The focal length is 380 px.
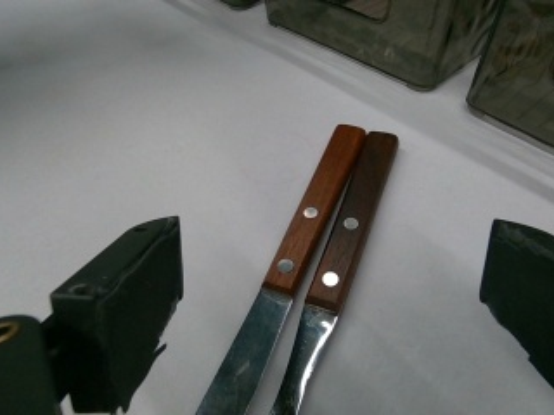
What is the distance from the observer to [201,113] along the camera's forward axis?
0.223 meters

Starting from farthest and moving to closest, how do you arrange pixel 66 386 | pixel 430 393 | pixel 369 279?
pixel 369 279 > pixel 430 393 > pixel 66 386

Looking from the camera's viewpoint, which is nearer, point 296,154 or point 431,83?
point 296,154

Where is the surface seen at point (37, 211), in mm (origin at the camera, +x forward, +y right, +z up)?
(184, -114, -2)

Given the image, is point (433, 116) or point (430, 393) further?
point (433, 116)

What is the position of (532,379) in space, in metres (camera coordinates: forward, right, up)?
(0.115, 0.081, -0.055)

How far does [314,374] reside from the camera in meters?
0.123

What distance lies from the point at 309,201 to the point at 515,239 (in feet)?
0.293

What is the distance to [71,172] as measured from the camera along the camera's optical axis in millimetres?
201

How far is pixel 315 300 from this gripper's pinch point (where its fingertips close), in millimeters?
32

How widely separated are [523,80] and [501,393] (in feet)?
0.452

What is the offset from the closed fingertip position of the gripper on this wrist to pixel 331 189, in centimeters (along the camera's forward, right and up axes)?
(5.1, 1.0, 1.4)

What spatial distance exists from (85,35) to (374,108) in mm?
243

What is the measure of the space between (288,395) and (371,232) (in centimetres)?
7.3

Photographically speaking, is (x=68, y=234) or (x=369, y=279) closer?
(x=369, y=279)

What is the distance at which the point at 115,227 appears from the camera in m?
0.173

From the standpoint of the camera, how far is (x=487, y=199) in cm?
16.2

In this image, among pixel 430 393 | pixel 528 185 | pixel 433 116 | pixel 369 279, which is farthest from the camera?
pixel 433 116

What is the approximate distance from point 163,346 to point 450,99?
0.194 meters

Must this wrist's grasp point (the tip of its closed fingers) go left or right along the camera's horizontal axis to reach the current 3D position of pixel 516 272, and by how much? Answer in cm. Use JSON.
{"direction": "right", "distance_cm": 3.8}

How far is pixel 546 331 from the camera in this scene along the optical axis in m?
0.071

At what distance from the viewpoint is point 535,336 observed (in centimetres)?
7.4

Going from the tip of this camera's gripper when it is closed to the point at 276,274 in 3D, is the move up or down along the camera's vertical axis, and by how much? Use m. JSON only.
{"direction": "down", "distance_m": 0.018}

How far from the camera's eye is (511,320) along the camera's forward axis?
0.081 metres

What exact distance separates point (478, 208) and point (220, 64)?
0.187 meters

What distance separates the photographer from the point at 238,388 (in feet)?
0.384

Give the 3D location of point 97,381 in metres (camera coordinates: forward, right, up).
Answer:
(0.061, -0.029, -0.028)
